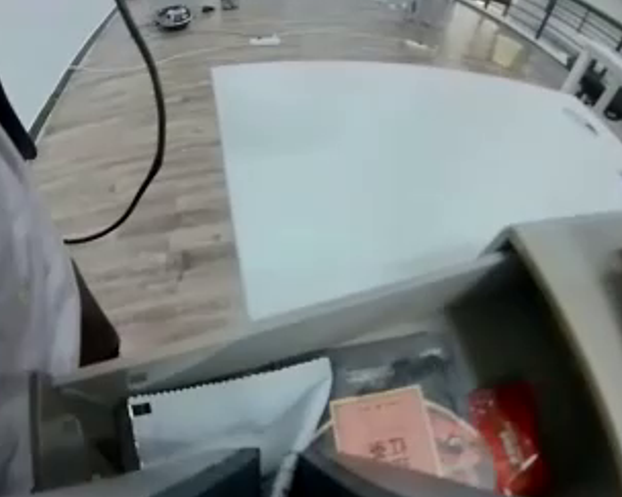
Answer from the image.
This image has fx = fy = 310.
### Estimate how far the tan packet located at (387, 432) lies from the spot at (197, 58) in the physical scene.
Around 261.8 cm

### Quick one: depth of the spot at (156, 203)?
Around 118.7 cm

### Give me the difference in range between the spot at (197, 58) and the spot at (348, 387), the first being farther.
Around 195.4 cm

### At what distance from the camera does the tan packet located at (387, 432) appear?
Around 11.1 cm

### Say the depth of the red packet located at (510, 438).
Around 11.1 cm

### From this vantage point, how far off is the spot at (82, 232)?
Around 106.5 cm

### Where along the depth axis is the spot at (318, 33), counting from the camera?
Around 255.4 cm

